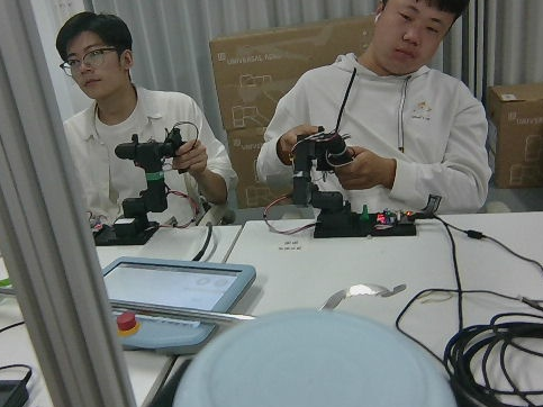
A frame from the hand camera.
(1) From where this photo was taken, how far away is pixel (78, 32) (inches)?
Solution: I'd say 54.2 inches.
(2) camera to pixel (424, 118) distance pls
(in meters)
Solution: It's roughly 1.308 meters from the lens.
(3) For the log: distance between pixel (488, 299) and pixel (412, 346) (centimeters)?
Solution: I'd say 73.2 centimeters.
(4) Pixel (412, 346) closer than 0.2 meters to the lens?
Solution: Yes.
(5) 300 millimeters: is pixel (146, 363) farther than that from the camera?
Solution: Yes.
